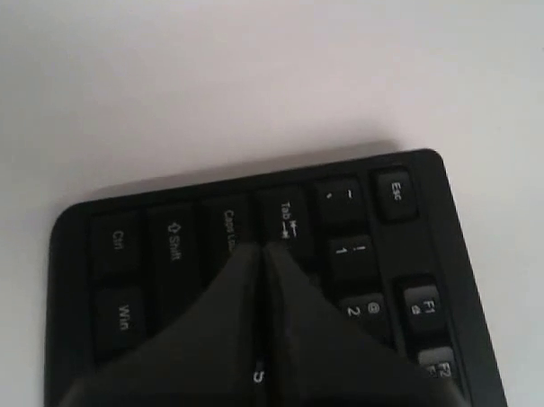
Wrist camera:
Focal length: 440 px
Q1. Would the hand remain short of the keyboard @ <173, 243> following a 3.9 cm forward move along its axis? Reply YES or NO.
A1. NO.

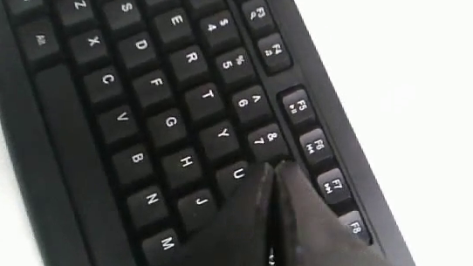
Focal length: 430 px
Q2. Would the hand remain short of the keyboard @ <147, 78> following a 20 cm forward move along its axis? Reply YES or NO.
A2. NO.

